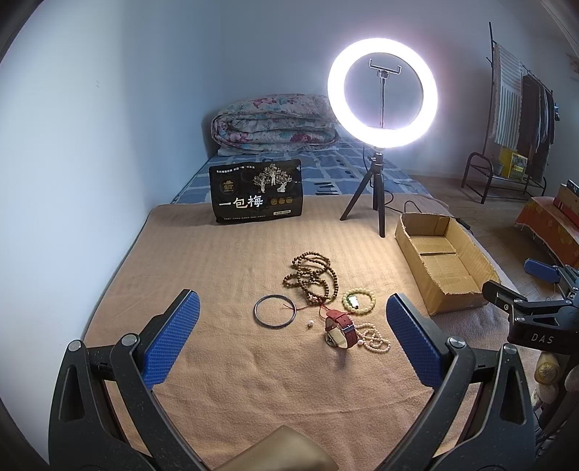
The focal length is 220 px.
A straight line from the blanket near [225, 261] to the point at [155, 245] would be 21 cm long.
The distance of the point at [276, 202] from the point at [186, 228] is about 26 cm.
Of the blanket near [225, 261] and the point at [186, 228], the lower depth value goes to the blanket near [225, 261].
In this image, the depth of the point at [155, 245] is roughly 50 cm.
